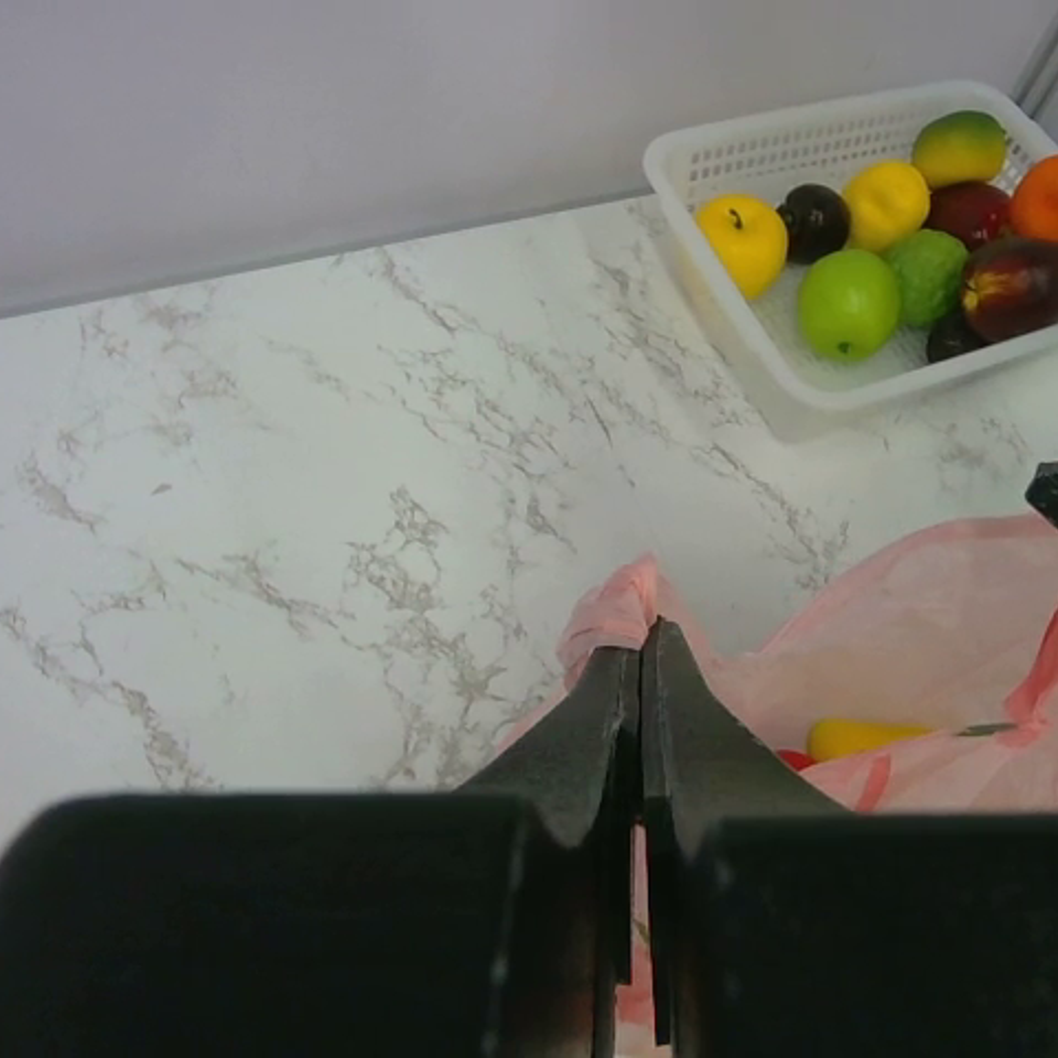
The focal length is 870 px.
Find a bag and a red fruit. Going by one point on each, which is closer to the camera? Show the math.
Bag: at (979, 627), depth ≈ 34.6 cm
Red fruit: at (970, 210), depth ≈ 69.7 cm
Depths: 34.6 < 69.7
Answer: bag
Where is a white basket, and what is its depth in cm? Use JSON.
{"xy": [759, 155], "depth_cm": 68.3}
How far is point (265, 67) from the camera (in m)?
0.551
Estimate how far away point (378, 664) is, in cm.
52.8
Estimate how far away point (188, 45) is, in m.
0.520
